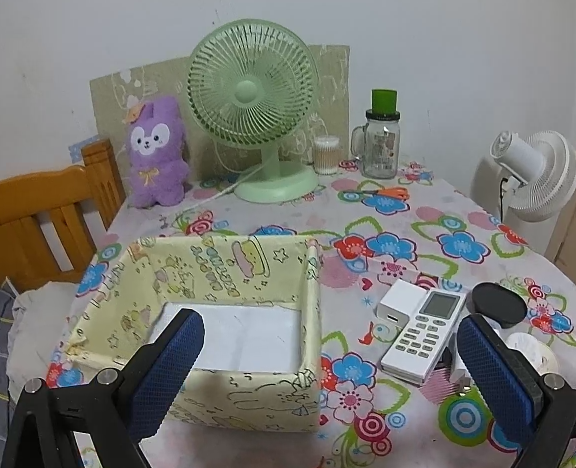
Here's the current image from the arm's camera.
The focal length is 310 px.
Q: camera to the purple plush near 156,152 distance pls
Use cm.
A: Around 54.8 cm.
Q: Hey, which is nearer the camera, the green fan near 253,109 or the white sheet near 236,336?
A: The white sheet, by the look of it.
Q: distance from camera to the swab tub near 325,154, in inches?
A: 25.2 in from the camera.
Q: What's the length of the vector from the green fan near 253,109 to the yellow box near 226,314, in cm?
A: I get 29.5 cm.
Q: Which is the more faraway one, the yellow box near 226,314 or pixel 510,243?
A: Looks like pixel 510,243.
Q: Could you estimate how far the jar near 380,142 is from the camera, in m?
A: It's about 0.578 m away.
